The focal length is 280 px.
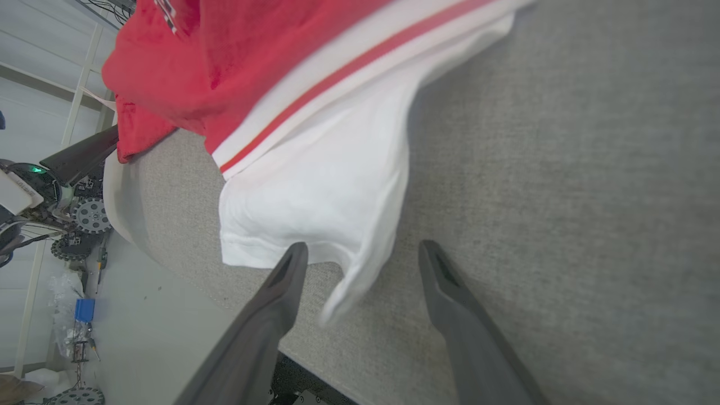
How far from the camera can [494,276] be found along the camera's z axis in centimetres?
7.5

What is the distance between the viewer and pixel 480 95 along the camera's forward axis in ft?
0.26

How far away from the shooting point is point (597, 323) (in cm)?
6.2

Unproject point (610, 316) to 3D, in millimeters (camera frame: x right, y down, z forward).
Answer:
(56, 21, 60)

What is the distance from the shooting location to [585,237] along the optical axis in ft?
0.21

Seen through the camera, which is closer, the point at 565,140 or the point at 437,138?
the point at 565,140

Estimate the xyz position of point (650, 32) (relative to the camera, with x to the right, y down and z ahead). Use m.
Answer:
(0.065, -0.043, 0.057)

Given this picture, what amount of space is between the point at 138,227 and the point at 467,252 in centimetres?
29.9

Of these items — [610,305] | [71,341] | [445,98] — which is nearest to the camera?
[610,305]

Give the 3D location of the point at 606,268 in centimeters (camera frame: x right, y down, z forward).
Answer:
(5.6, 1.0, 6.1)

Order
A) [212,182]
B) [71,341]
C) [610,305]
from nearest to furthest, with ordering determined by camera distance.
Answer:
[610,305] < [212,182] < [71,341]

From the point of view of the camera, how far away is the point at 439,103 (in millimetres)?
86

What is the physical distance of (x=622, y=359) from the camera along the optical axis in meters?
0.06

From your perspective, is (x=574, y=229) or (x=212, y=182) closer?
(x=574, y=229)

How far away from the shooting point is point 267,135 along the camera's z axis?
0.12 meters

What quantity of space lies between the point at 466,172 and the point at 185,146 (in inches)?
8.18

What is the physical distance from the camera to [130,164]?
11.29 inches

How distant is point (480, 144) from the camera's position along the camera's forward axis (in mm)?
78

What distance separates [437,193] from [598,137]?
4.1cm

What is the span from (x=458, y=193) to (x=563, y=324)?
42mm

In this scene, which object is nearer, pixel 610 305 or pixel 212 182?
pixel 610 305

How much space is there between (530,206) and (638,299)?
0.098 feet
